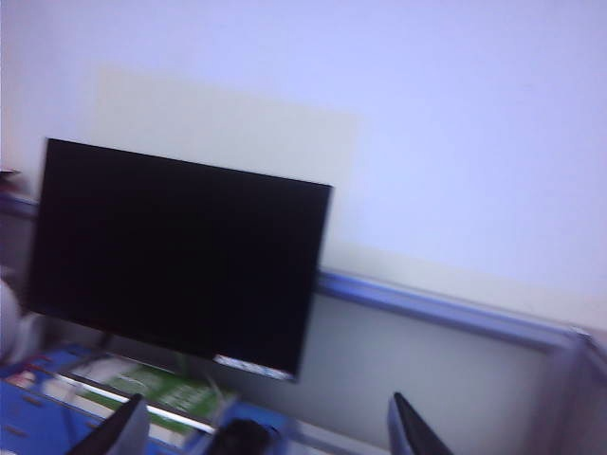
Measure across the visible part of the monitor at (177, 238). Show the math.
Actual size ≈ 31.5 cm
Opposite edges: (159, 345), (190, 162)
Apparent size = sqrt((190 - 159)^2 + (345 - 162)^2) = 186 px
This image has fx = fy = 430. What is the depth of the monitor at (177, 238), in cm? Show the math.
Depth = focal length * actual size / apparent size = 430 * 31.5 / 186 = 72.8 cm
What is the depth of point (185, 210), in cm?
72.2
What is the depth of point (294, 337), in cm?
68.3
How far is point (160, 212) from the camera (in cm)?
73.2
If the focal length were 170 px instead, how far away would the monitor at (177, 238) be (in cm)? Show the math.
Depth = focal length * actual size / apparent size = 170 * 31.5 / 186 = 28.8 cm
